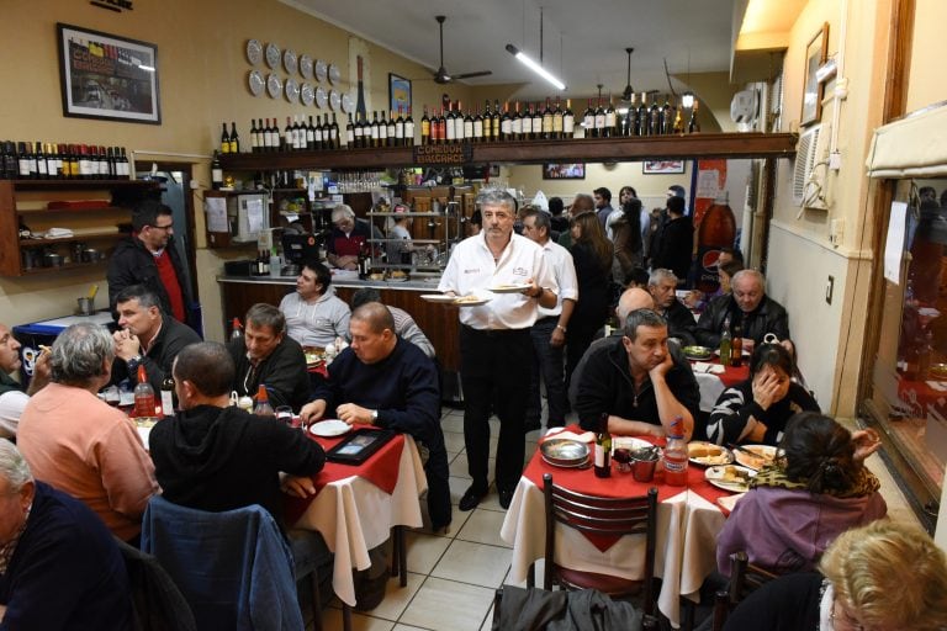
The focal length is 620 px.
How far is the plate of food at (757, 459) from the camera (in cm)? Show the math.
Endpoints: (732, 452), (776, 454)
Physical size ≈ 19.6 cm
Size in pixels = √((776 - 732)² + (454 - 452)²) = 44 px
Distance = focal length × physical size / size in pixels = 620 × 19.6 / 44 = 276.2 cm
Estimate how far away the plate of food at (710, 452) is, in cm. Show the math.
Endpoints: (687, 454), (732, 454)
Physical size ≈ 19.5 cm
Size in pixels = 732 - 687 = 45 px
Distance = focal length × physical size / size in pixels = 620 × 19.5 / 45 = 268.7 cm
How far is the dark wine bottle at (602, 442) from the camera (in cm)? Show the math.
Endpoints: (604, 413), (601, 478)
Physical size ≈ 27.1 cm
Size in pixels = √((604 - 601)² + (478 - 413)²) = 65 px
Distance = focal length × physical size / size in pixels = 620 × 27.1 / 65 = 258.5 cm
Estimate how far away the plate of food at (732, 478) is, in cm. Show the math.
Endpoints: (705, 470), (749, 485)
Physical size ≈ 19.4 cm
Size in pixels = √((749 - 705)² + (485 - 470)²) = 46 px
Distance = focal length × physical size / size in pixels = 620 × 19.4 / 46 = 261.5 cm
